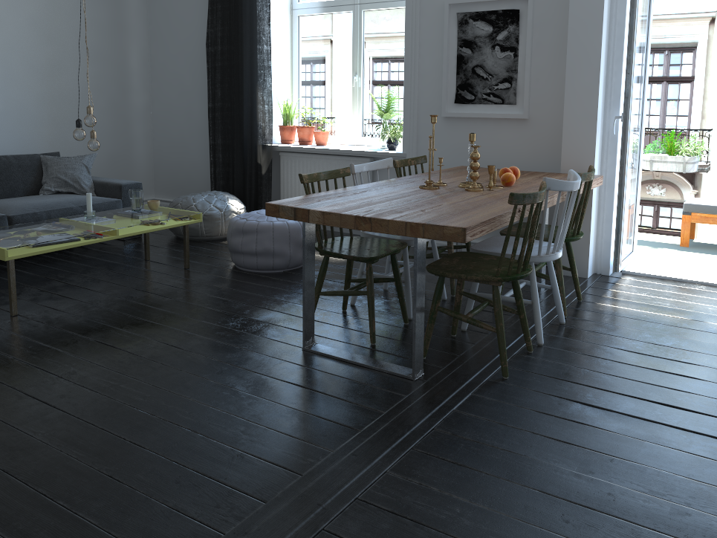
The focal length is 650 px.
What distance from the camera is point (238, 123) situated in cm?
606

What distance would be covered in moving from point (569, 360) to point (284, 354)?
4.39 feet

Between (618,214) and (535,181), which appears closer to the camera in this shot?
(535,181)

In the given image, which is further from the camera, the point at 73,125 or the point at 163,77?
the point at 163,77

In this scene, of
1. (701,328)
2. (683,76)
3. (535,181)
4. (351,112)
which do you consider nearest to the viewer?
(701,328)

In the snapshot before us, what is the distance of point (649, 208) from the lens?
483 inches

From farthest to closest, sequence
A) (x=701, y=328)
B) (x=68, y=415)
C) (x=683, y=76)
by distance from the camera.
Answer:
(x=683, y=76)
(x=701, y=328)
(x=68, y=415)

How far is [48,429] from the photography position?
2.46m

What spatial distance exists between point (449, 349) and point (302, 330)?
717 mm

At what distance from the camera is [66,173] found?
216 inches

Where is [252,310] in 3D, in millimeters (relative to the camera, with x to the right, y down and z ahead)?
(-609, 232, 3800)

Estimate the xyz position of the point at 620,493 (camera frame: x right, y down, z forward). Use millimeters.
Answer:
(805, 686, 2120)

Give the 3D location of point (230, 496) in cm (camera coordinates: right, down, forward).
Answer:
(-39, 69, 209)

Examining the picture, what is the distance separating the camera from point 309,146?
588 centimetres

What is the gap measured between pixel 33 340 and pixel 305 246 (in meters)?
1.45

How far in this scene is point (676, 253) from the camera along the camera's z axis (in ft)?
17.4

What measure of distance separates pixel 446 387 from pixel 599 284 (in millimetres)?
2019

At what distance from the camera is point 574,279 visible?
398 cm

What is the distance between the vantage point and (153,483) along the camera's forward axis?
2.15 m

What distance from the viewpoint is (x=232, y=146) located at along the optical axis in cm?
615

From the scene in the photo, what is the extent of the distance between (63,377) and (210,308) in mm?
1059

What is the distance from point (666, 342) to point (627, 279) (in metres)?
1.20
